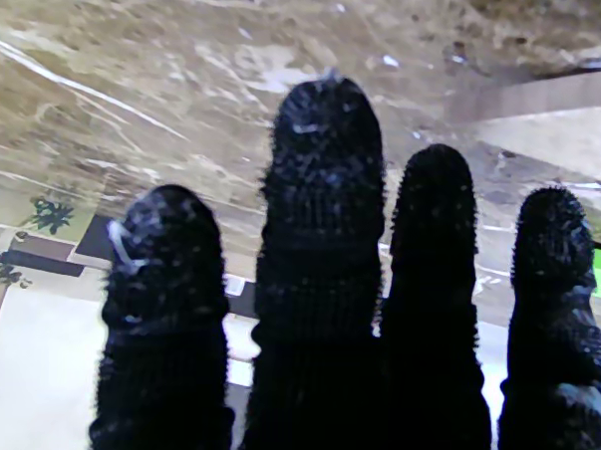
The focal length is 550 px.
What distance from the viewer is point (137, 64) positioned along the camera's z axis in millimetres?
172

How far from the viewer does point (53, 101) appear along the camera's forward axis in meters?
0.230

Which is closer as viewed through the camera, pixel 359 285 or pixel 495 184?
pixel 359 285

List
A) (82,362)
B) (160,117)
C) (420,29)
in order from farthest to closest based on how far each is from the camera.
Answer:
(82,362) > (160,117) > (420,29)

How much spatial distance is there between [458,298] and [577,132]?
0.043 meters

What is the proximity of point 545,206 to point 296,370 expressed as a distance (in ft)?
0.213

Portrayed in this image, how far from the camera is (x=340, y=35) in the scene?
0.404 ft

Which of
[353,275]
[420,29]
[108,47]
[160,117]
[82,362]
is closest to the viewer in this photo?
[353,275]

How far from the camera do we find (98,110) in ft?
0.735

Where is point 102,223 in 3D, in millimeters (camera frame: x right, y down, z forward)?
(-150, -2, 454)

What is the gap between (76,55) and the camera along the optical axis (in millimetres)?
181

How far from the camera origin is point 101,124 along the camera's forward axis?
0.243 m

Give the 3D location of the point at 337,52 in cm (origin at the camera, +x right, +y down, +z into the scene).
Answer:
(0.9, -4.2, 13.1)

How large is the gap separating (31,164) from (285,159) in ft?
1.031

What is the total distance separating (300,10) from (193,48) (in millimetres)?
43

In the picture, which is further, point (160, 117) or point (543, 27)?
point (160, 117)

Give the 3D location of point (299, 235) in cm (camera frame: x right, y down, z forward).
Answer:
(0.0, 0.2, 8.9)

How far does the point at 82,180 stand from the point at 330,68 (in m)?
0.266

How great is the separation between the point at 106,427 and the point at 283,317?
0.112 feet

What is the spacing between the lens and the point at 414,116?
0.488ft

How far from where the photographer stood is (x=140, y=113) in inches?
8.45

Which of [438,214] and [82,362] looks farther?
[82,362]

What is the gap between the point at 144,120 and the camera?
22.1cm
